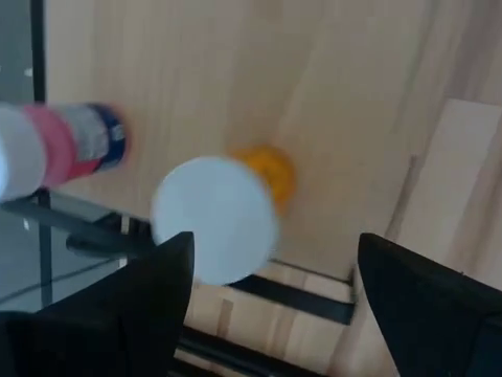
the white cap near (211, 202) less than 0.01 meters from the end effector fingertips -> nope
